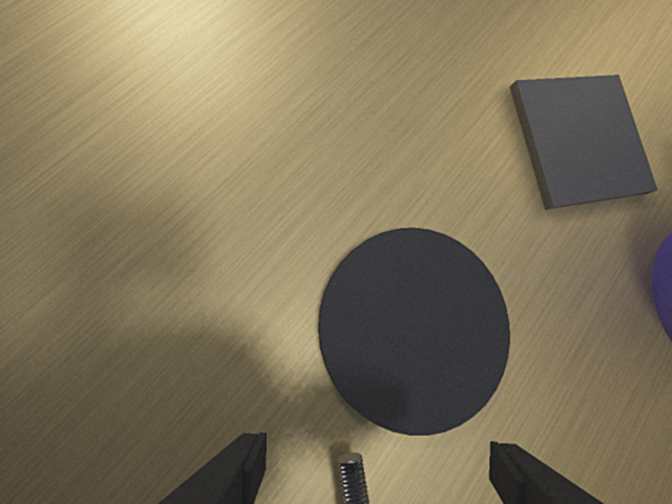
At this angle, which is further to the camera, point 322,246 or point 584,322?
point 584,322

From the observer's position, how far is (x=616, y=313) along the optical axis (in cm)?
20.2

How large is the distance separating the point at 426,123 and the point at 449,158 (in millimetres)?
21

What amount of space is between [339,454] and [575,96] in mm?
220

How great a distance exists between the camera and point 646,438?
0.191m

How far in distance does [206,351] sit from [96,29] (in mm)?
145

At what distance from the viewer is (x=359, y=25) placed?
0.200 meters

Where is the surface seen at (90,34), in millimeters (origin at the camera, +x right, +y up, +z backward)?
(-105, 93, -168)

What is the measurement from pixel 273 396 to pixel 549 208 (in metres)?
0.163

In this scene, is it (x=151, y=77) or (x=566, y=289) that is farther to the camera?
(x=566, y=289)

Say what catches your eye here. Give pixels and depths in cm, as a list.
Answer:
- coaster (414,331): 17.1 cm
- tile (582,140): 21.1 cm

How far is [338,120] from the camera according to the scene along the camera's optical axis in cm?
18.7

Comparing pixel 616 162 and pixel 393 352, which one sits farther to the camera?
pixel 616 162

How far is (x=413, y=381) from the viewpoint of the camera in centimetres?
16.7

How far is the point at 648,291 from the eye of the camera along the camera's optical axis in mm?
209

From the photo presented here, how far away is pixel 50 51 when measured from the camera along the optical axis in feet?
0.536

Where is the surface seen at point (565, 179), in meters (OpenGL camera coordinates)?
(0.119, 0.038, -0.203)

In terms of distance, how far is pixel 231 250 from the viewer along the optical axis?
164mm
